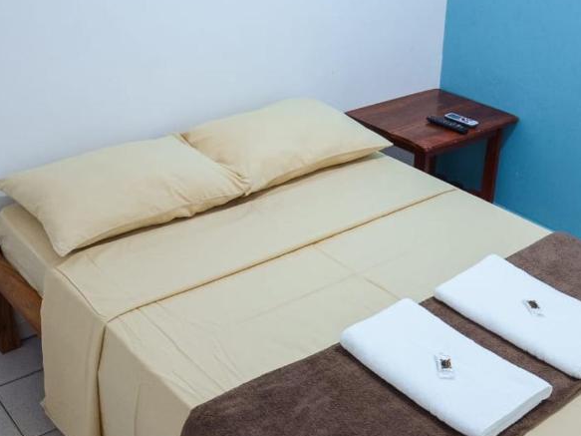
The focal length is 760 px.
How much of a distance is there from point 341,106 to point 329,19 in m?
0.41

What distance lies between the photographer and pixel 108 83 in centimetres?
264

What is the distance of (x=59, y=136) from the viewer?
2.61 metres

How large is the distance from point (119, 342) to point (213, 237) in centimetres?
54

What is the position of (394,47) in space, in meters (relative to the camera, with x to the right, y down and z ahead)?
(0.47, -0.77, 3.40)

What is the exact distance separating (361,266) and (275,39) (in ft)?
3.89

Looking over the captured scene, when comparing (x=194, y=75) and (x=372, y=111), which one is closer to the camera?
(x=194, y=75)

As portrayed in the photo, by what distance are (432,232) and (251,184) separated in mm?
622

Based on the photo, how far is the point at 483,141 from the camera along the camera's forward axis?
352 centimetres

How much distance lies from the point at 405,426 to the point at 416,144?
5.22 ft

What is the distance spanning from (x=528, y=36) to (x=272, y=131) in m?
1.26

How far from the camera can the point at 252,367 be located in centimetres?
182

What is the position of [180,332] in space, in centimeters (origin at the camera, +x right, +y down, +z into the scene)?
(-28, 29, 194)

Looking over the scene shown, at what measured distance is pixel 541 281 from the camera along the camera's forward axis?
2.11 meters

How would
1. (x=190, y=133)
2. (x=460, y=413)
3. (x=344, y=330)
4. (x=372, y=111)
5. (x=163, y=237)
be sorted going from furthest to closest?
(x=372, y=111), (x=190, y=133), (x=163, y=237), (x=344, y=330), (x=460, y=413)

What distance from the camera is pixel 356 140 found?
2835mm

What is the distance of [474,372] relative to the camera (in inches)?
67.9

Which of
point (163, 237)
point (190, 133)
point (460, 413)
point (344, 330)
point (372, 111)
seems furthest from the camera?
point (372, 111)

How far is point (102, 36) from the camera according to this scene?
257cm

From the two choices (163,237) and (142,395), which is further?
(163,237)

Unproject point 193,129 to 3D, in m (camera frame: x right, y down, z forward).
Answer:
(-0.35, -0.32, 2.80)

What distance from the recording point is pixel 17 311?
267 cm

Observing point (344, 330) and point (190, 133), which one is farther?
point (190, 133)
